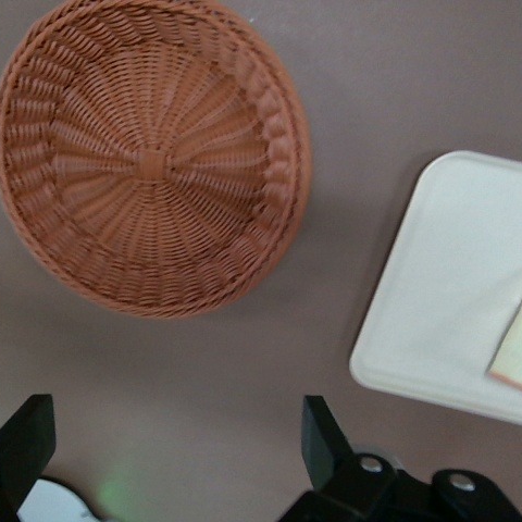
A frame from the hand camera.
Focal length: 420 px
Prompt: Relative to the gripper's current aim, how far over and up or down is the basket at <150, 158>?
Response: Left by 4.8 centimeters, then up by 11.6 centimeters.

